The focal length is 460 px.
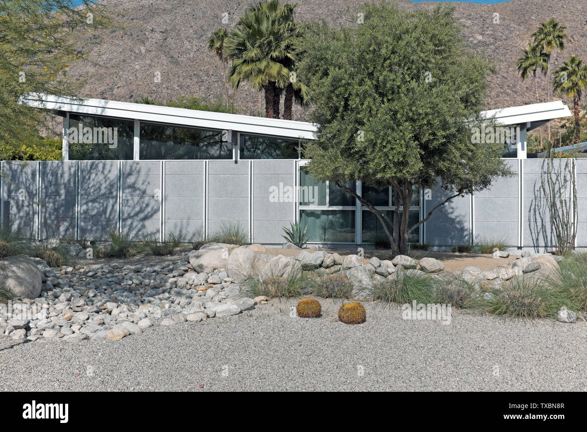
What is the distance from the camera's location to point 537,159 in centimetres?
1249

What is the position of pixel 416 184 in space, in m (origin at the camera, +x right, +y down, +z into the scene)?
(3.05, -0.78, 11.34)

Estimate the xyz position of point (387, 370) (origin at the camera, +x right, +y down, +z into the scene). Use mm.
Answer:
(947, 1551, 4586)

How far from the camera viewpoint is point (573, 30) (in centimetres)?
5969

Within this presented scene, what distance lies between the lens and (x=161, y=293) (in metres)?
8.73

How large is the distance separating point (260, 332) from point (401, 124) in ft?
15.4

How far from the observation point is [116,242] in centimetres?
1176

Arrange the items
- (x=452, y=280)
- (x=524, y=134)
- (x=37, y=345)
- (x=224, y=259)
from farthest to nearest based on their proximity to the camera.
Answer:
(x=524, y=134)
(x=224, y=259)
(x=452, y=280)
(x=37, y=345)

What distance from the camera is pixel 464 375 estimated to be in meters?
4.43

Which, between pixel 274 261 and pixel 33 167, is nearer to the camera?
pixel 274 261

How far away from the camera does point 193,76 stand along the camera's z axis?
2094 inches

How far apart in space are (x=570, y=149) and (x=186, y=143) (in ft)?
37.6

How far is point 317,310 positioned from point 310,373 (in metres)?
2.09

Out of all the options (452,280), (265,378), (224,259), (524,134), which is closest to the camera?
(265,378)

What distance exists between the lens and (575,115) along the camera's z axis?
3216 centimetres

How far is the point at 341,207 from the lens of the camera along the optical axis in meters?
13.1

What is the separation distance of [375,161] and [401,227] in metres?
2.67

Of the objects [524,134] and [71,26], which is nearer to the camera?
[71,26]

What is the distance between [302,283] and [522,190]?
25.9 ft

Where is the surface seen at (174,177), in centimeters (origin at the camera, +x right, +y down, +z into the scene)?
(-356, -116, 1370)

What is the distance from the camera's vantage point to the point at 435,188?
12.8m

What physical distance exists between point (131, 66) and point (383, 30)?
175ft

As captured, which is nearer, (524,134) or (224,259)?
(224,259)
